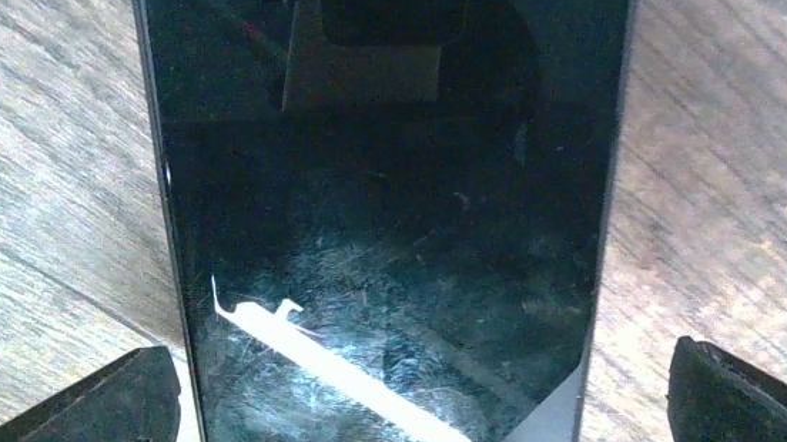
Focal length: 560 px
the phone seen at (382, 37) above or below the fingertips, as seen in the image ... above
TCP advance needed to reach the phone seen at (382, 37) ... 13mm
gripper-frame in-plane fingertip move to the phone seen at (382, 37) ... left by 6mm and up by 55mm
